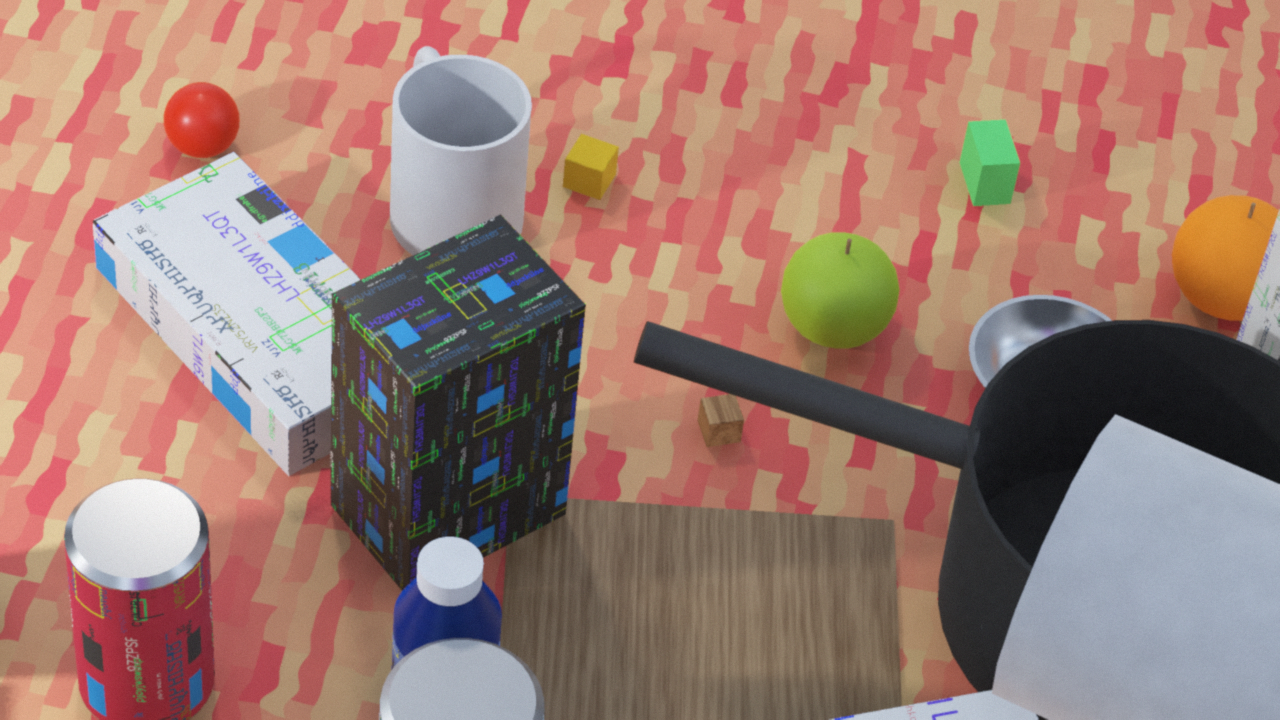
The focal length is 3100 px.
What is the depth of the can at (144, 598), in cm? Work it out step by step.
Physical size: about 6.5 cm
Endpoints: (70, 602), (211, 596)
Apparent size = sqrt((211 - 70)^2 + (602 - 596)^2) = 141 px
Depth = focal length * physical size / apparent size = 3100 * 6.5 / 141 = 142.9 cm
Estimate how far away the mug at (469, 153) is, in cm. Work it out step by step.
Physical size: about 7.3 cm
Endpoints: (392, 149), (527, 156)
Apparent size = sqrt((527 - 392)^2 + (156 - 149)^2) = 135 px
Depth = focal length * physical size / apparent size = 3100 * 7.3 / 135 = 167.6 cm
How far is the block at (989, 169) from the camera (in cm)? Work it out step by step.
Physical size: about 4.8 cm
Endpoints: (987, 120), (991, 204)
Apparent size = sqrt((991 - 987)^2 + (204 - 120)^2) = 84 px
Depth = focal length * physical size / apparent size = 3100 * 4.8 / 84 = 177.1 cm
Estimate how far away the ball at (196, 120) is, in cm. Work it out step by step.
Physical size: about 4.2 cm
Endpoints: (163, 120), (239, 120)
Apparent size = 239 - 163 = 76 px
Depth = focal length * physical size / apparent size = 3100 * 4.2 / 76 = 171.3 cm
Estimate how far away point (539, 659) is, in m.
1.55
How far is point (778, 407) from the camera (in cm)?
151.3
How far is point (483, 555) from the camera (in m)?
1.58
